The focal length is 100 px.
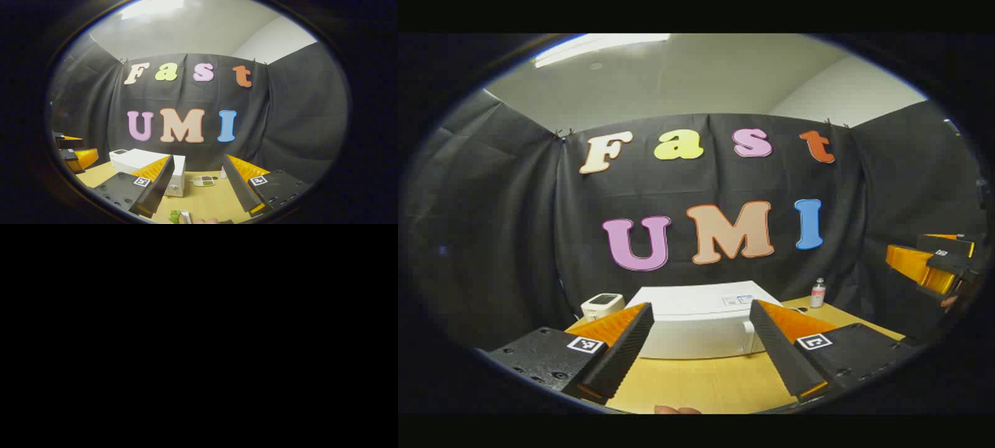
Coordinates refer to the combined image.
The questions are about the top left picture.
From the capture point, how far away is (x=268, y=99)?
2.593 ft

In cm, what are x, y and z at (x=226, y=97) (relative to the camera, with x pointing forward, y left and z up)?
(82.4, -23.2, 16.2)

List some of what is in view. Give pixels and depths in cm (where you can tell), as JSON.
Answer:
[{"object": "small compartment tray", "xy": [203, 181], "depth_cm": 59.6}, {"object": "control knob", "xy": [174, 187], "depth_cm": 35.9}, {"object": "food", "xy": [178, 217]}, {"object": "small bottle", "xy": [223, 173], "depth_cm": 63.2}]

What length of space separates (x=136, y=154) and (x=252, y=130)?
957mm

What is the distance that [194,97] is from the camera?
823mm

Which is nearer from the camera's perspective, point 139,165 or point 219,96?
point 139,165

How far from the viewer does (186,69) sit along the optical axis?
0.866m

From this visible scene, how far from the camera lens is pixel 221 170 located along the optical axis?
65.4 centimetres

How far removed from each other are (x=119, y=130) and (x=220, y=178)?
105.8cm

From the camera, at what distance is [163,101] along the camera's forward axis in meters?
0.813

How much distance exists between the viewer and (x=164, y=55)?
896 mm

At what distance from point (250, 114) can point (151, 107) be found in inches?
34.28

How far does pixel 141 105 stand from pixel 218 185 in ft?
3.267

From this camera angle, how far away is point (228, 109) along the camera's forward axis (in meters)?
0.815

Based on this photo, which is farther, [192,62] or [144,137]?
[192,62]

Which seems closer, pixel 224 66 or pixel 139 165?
pixel 139 165

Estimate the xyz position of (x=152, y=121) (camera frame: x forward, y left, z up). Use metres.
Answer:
(0.788, 0.396, -0.075)

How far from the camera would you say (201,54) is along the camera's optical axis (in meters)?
0.921
